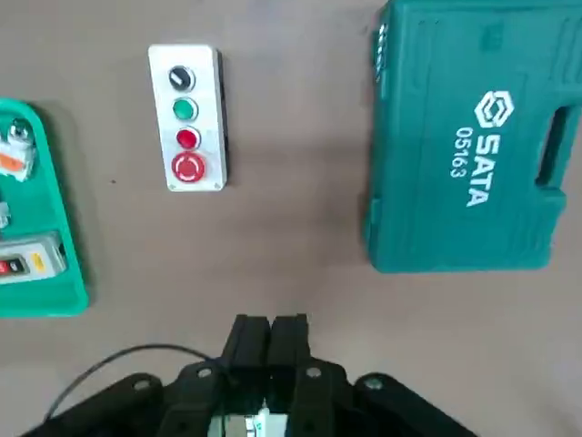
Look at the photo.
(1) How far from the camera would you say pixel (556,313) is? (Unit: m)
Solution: 0.616 metres
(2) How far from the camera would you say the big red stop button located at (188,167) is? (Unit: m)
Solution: 0.420 metres
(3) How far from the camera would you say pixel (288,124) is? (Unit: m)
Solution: 0.485 metres
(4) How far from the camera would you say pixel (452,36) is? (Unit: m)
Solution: 0.381 metres
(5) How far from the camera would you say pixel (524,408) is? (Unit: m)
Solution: 0.708 metres
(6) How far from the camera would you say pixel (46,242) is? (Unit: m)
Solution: 0.505 metres
